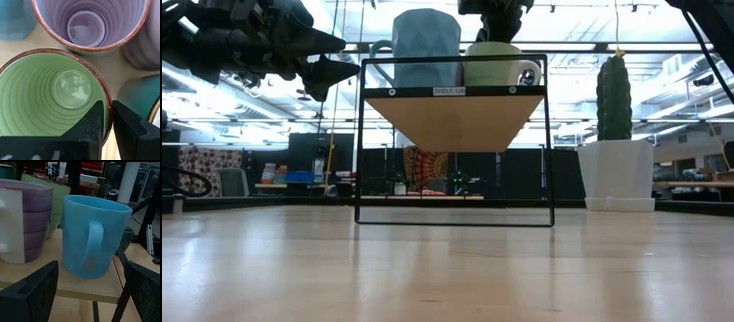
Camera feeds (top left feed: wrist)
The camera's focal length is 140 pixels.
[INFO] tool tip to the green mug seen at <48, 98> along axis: 4 centimeters.
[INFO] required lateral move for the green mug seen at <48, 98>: Left.
